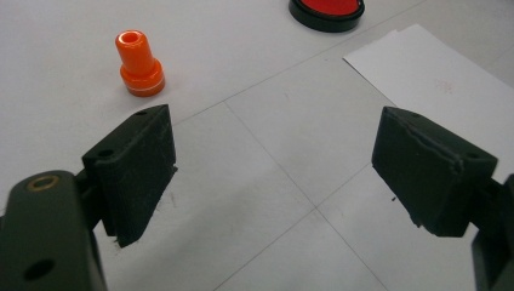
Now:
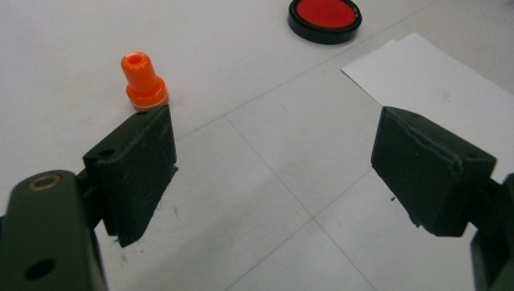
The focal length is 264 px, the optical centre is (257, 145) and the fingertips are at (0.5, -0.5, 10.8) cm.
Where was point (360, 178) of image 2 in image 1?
[363, 168]
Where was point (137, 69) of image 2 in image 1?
[133, 49]
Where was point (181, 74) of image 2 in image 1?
[178, 57]
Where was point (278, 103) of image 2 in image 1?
[279, 90]
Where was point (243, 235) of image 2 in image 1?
[243, 224]
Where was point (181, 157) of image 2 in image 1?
[178, 142]
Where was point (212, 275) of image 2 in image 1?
[211, 265]
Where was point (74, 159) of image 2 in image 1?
[65, 145]
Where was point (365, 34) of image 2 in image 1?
[367, 23]
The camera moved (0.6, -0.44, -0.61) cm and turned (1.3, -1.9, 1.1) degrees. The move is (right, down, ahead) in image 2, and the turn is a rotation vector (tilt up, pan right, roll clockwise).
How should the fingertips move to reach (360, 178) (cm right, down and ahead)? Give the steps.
Match in image 1: (363, 168)
Lens distortion: small
Corrected for the turn = (363, 168) rotated by (-1.3, 1.9, -1.1) degrees = (374, 172)
Parallax in x = 374 - 360 = 14 px
Pixels from centre = 374 - 257 = 117 px
Depth = (focal length × move right - pixels from centre × move ahead) / parallax = (264 × 0.6 - 117 × (-0.61)) / 14 = (158.4 - (-71.37)) / 14 = 229.77 / 14 = 16.4 cm
Right of the camera = (x - centre x) × depth / focal length = (360 - 257) × 16.4 / 264 = 6.4 cm
Down from the camera = (y - centre y) × depth / focal length = (178 - 145) × 16.4 / 264 = 2.0 cm
Offset = (right, down, depth) - fingertips = (6.4, 2.0, 16.4) - (0.5, -0.5, 10.8) = (5.9, 2.5, 5.6) cm
Between the fingers? no
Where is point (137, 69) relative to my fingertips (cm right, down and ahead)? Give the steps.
Match in image 1: (133, 49)
Lens distortion: small
Corrected for the turn = (133, 49) rotated by (-1.3, 1.9, -1.1) degrees = (143, 59)
Parallax in y = 59 - 69 = -10 px
Pixels from centre = 59 - 145 = -86 px
Depth = (focal length × move down - pixels from centre × move ahead) / parallax = (264 × (-0.44) - (-86) × (-0.61)) / (-10) = (-116.16 - 52.46) / (-10) = -168.62 / (-10) = 16.9 cm
Right of the camera = (x - centre x) × depth / focal length = (137 - 257) × 16.9 / 264 = -7.7 cm
Down from the camera = (y - centre y) × depth / focal length = (69 - 145) × 16.9 / 264 = -4.9 cm
Offset = (right, down, depth) - fingertips = (-7.7, -4.9, 16.9) - (0.5, -0.5, 10.8) = (-8.2, -4.4, 6.1) cm
Between the fingers? no
